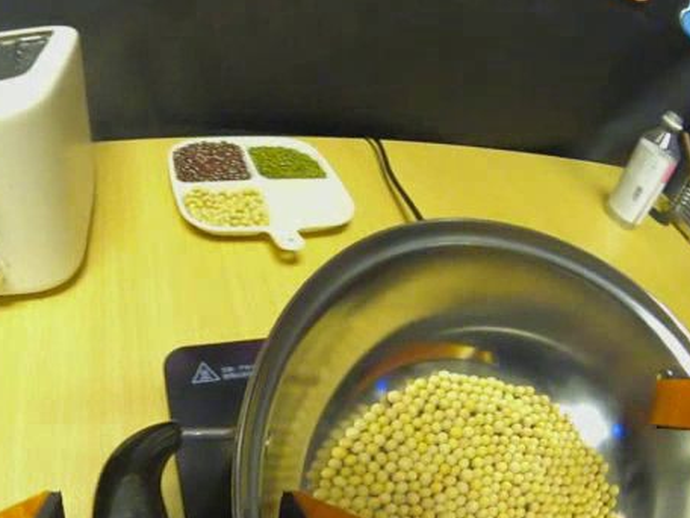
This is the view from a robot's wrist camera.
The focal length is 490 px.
dist the black induction cooktop @ (206, 370) to the steel pot @ (491, 306) - 146 millimeters
range the point at (130, 397) to the point at (313, 326) - 140 millimeters
the point at (463, 476) distance from viewpoint - 199 millimeters
